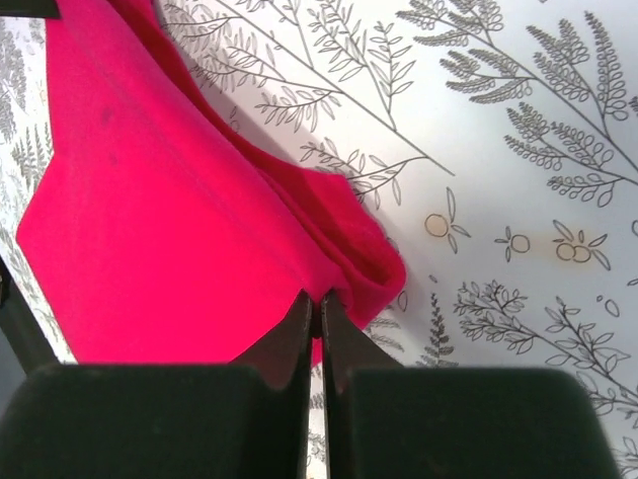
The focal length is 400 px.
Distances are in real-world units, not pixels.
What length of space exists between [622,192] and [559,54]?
0.137ft

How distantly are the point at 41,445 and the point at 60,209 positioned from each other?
28.4 centimetres

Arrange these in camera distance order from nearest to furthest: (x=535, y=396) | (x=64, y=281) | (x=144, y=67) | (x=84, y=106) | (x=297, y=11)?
(x=535, y=396), (x=297, y=11), (x=144, y=67), (x=84, y=106), (x=64, y=281)

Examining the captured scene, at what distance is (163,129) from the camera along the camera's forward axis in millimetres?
172

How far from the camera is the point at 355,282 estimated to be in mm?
148

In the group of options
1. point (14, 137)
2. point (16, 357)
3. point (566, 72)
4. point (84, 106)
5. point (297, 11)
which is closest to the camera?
point (566, 72)

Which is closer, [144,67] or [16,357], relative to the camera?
[144,67]

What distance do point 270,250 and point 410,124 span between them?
0.072m

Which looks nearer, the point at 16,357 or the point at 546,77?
the point at 546,77

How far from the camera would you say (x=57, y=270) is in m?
0.279

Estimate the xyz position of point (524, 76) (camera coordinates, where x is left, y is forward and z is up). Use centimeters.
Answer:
(-6.0, 11.5, 4.7)

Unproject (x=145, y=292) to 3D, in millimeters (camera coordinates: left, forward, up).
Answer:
(99, 227, -30)

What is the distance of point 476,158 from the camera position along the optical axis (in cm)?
12.7

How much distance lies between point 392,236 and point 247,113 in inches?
3.42

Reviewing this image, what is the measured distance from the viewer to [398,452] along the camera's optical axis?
0.095ft

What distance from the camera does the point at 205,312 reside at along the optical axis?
0.660 ft

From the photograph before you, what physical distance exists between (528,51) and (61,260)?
297 mm

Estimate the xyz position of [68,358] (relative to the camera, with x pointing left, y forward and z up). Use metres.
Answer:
(0.248, 0.389, -0.118)

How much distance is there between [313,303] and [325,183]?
5.3 cm

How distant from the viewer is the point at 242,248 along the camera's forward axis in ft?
0.589

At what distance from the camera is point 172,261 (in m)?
0.209

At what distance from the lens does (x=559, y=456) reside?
29 mm

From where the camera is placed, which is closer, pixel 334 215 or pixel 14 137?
pixel 334 215
